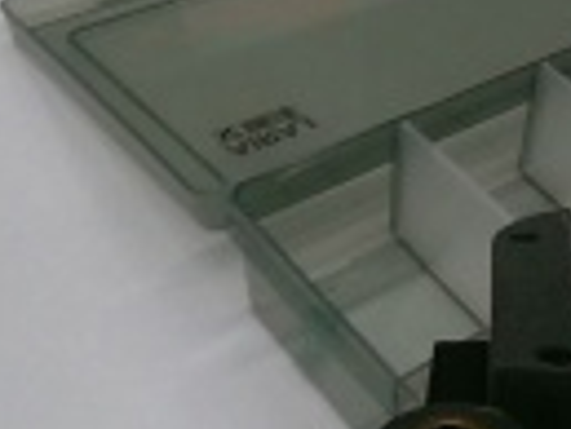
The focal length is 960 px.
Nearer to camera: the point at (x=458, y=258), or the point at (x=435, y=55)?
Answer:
The nearer one is the point at (x=458, y=258).
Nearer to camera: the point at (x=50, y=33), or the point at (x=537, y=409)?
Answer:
The nearer one is the point at (x=537, y=409).
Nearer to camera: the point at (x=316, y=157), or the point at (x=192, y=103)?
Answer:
The nearer one is the point at (x=316, y=157).
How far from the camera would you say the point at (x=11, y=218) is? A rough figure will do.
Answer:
I'd estimate 29 cm.
